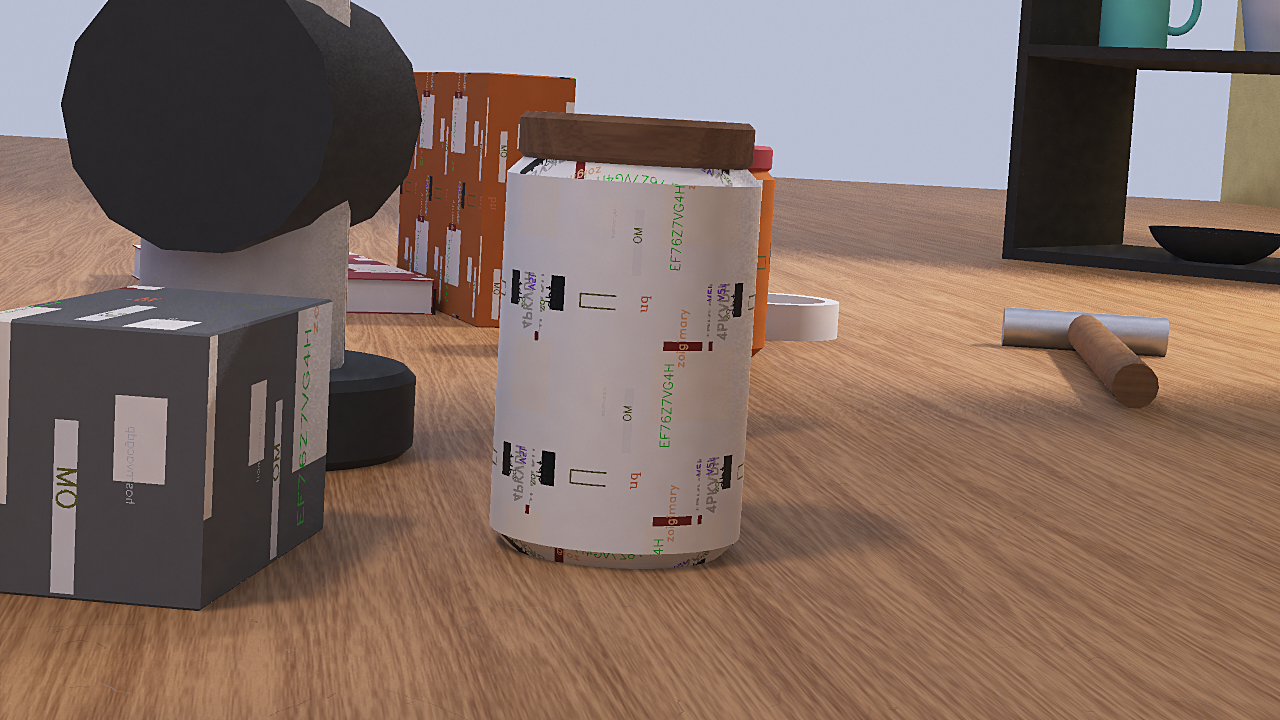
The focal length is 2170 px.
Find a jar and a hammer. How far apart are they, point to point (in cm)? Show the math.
Jar: at (625, 340), depth ≈ 67.7 cm
Hammer: at (1097, 345), depth ≈ 130.7 cm
Offset in the image plane ≈ 28.0 cm
Depth offset = 130.7 − 67.7 = 63.0 cm
Total distance = √(offset in the image plane² + depth offset²) = √(28.0² + 63.0²) = 68.9 cm
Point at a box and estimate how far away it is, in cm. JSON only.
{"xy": [159, 442], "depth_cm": 59.8}
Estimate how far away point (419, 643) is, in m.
0.58
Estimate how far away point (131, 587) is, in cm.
60.3
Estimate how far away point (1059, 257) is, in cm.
251.0
